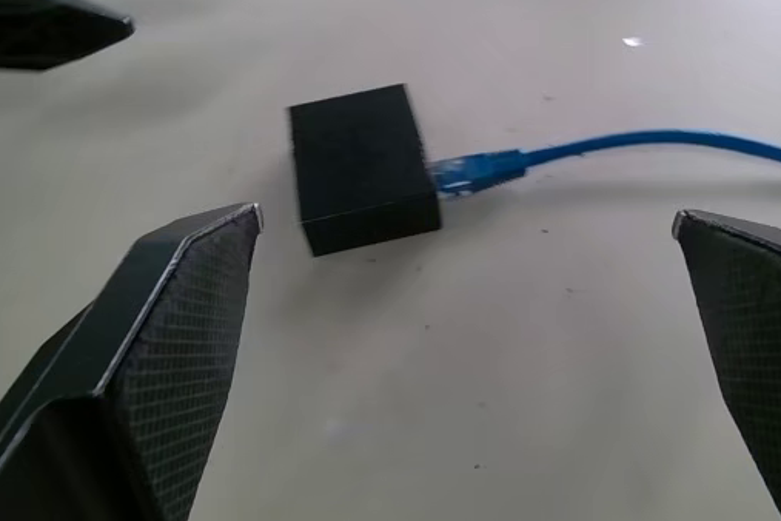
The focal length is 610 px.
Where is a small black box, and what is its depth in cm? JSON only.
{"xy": [365, 187], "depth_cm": 18.9}
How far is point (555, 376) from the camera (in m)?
0.15
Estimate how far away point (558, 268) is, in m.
0.18
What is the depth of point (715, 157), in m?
0.20
